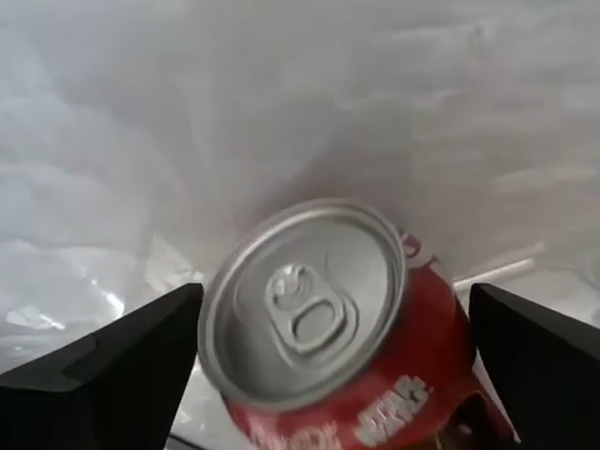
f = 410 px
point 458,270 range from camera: 0.16 m
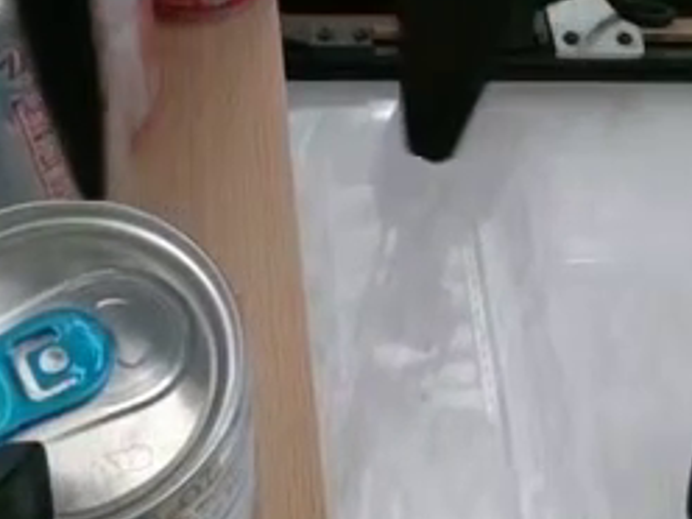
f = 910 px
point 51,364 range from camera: 0.12 m
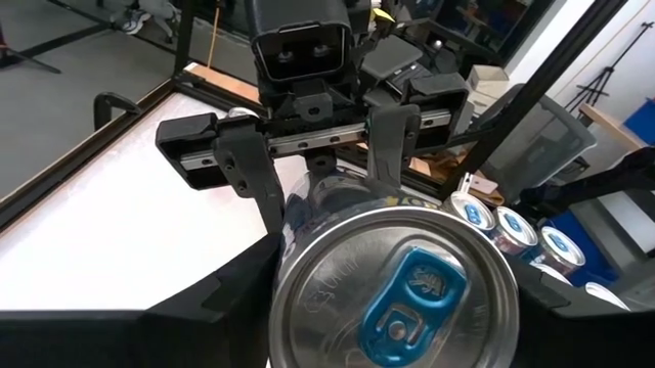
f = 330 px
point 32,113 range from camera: 1.69 m
